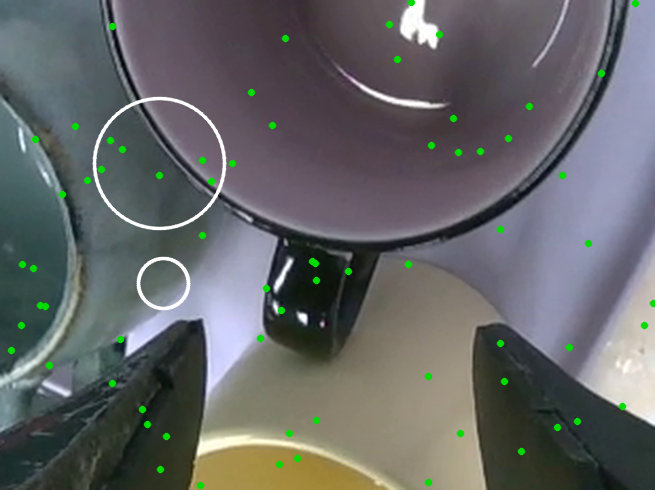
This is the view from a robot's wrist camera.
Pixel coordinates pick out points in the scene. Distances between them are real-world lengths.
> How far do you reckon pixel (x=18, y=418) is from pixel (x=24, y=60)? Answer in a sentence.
The segment joining pixel (x=18, y=418) and pixel (x=24, y=60) has a length of 0.088 metres.
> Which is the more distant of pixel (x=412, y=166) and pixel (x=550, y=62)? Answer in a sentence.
Of pixel (x=412, y=166) and pixel (x=550, y=62), the one sitting further away is pixel (x=550, y=62).
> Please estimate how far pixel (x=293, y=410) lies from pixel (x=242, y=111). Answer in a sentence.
Taking depth into account, pixel (x=293, y=410) and pixel (x=242, y=111) are 0.060 metres apart.
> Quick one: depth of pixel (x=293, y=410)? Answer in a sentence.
From where the picture was taken, pixel (x=293, y=410) is about 0.163 metres away.
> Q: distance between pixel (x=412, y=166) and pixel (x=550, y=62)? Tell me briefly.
The distance separating pixel (x=412, y=166) and pixel (x=550, y=62) is roughly 0.063 metres.
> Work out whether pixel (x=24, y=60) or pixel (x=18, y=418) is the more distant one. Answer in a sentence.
Between pixel (x=18, y=418) and pixel (x=24, y=60), the one that lies farther from the camera is pixel (x=18, y=418).
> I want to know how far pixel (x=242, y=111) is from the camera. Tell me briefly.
Along the camera's viewing axis, pixel (x=242, y=111) is 0.167 metres out.
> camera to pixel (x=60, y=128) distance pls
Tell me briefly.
By my estimate, pixel (x=60, y=128) is 0.160 metres from the camera.
